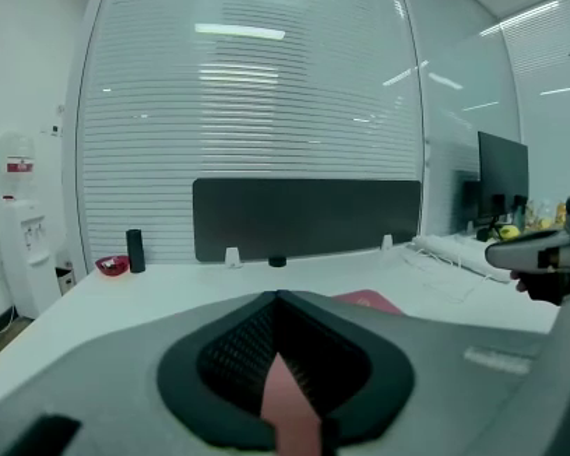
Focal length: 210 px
<question>Along the viewing direction, how far away is the point at (404, 73)? A rough figure will do. Don't use digits.</question>
<answer>Six hundred thirty-seven millimetres.</answer>
<question>Which is nearer to us in this shot, the point at (443, 288) or the point at (285, 294)?</question>
<answer>The point at (285, 294).</answer>
<question>Could you estimate how far the point at (84, 266) is from the camera? A rough figure will do. Don't use digits.</question>
<answer>Five hundred twelve millimetres.</answer>
<question>Can you estimate how far the point at (288, 30) is from the point at (443, 288)? A rough figure will do. Don't use digits.</question>
<answer>Eight hundred sixty-eight millimetres.</answer>
<question>What's the depth of the point at (432, 90) in this frame? A rough figure will do. Don't use digits.</question>
<answer>Six hundred eighty-eight millimetres.</answer>
<question>what is distance of the point at (200, 147) to the camera
A rough figure will do. Don't use digits.</question>
<answer>Five hundred thirty millimetres.</answer>
